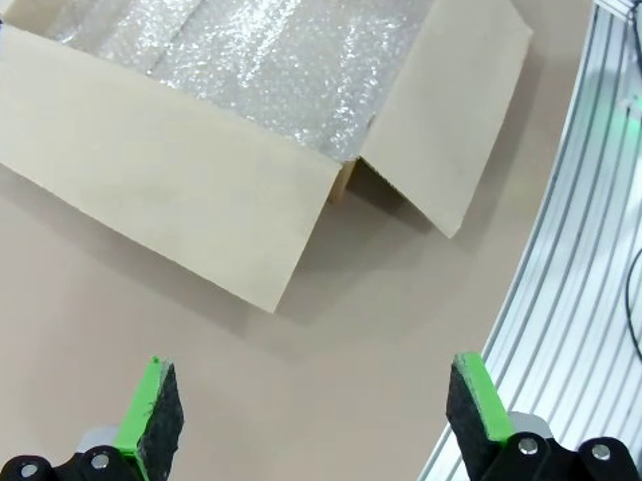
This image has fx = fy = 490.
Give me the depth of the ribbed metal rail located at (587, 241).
57.9 centimetres.

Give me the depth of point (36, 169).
38.3 centimetres.

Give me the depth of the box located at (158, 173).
36.5 centimetres.

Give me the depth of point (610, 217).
58.8 centimetres.

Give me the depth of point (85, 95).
36.2 centimetres.

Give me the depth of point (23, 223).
40.9 centimetres.

